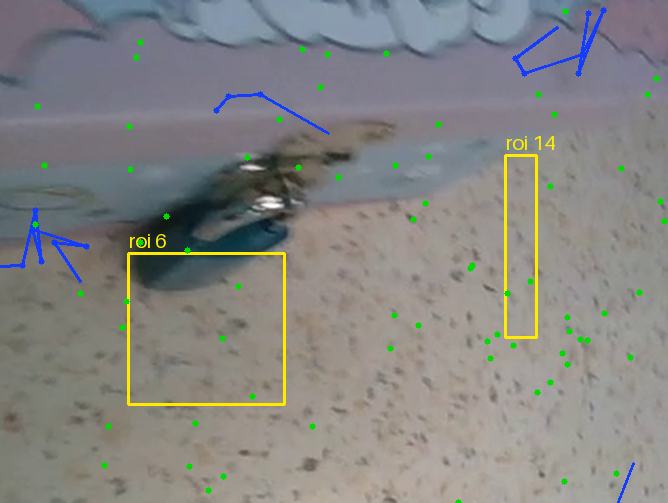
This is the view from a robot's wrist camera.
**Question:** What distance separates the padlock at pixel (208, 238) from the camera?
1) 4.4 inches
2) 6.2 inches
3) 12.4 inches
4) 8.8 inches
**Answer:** 2) 6.2 inches

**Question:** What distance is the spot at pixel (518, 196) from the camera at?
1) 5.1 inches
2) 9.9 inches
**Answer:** 2) 9.9 inches

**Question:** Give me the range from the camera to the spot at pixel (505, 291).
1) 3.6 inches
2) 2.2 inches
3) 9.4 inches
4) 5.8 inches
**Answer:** 3) 9.4 inches

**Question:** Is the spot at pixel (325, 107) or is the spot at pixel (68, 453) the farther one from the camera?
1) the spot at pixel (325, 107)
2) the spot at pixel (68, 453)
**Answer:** 2) the spot at pixel (68, 453)

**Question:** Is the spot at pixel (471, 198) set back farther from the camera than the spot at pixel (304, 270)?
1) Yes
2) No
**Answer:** 1) Yes

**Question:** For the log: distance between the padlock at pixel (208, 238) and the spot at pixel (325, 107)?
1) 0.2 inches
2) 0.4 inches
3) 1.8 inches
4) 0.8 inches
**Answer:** 3) 1.8 inches

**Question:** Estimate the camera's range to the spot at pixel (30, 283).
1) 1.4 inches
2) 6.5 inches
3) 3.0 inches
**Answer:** 2) 6.5 inches

